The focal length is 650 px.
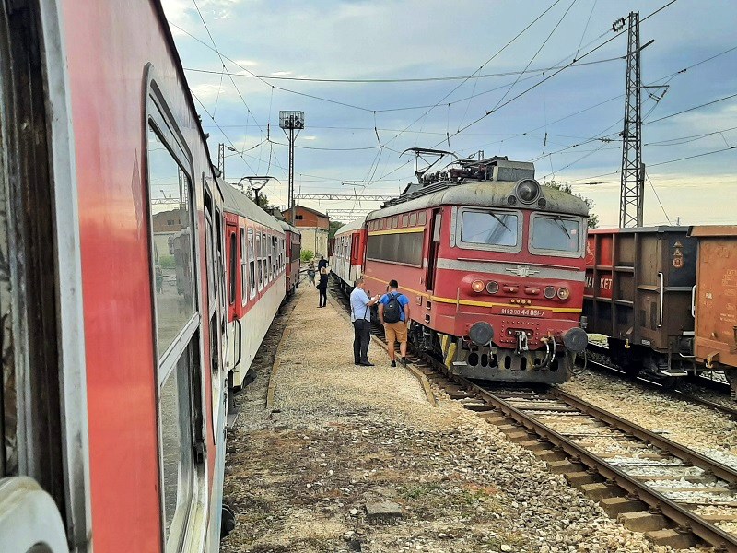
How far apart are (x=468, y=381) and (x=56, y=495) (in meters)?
9.99

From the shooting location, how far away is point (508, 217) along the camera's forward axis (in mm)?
10047

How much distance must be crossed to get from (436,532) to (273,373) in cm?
591

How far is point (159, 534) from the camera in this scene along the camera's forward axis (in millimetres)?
1470

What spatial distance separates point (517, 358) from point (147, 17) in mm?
9265

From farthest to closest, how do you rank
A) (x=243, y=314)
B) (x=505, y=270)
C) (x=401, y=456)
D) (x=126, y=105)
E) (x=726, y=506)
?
(x=505, y=270) → (x=243, y=314) → (x=401, y=456) → (x=726, y=506) → (x=126, y=105)

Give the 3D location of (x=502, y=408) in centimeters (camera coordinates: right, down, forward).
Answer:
(179, 177, 877)

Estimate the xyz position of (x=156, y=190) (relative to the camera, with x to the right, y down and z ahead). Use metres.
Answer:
(-0.52, -0.21, 1.61)

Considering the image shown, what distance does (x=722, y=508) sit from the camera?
5605mm

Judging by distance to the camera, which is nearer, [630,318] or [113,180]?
[113,180]

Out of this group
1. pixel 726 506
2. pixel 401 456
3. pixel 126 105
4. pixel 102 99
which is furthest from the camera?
pixel 401 456

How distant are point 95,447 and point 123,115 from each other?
24.0 inches

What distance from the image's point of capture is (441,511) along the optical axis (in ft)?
17.9

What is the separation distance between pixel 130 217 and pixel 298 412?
7381 mm

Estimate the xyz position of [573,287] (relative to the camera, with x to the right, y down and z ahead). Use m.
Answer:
(3.15, 0.16, 10.07)

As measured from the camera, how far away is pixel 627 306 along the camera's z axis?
11297mm

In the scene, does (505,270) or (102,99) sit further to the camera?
(505,270)

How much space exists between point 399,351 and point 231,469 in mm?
7624

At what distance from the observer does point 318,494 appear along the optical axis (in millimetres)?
5797

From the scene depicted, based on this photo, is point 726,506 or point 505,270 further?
point 505,270

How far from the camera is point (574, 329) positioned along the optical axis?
9.73 metres

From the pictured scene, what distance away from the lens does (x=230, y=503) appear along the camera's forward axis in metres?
5.61

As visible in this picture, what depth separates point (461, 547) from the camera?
485 centimetres
